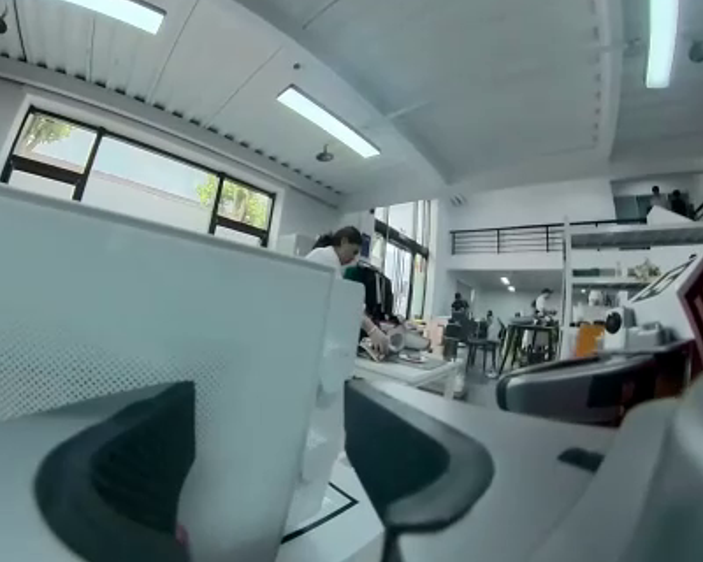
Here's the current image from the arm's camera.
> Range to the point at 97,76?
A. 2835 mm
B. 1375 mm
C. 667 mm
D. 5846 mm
B. 1375 mm
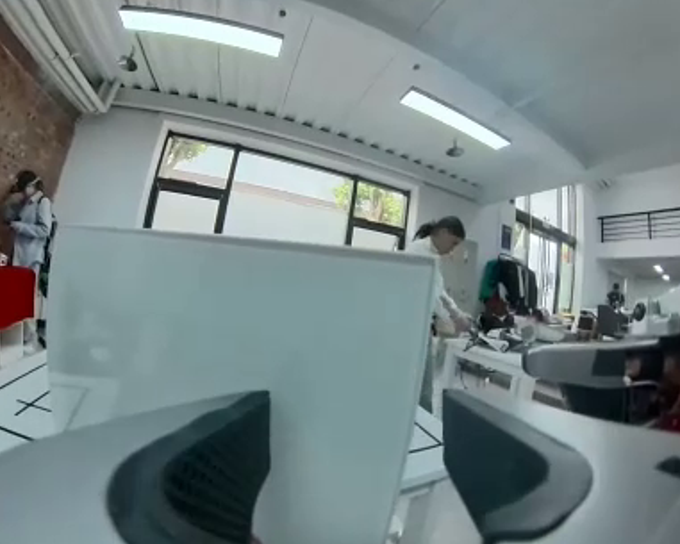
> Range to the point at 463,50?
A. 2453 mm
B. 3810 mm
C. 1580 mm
C. 1580 mm
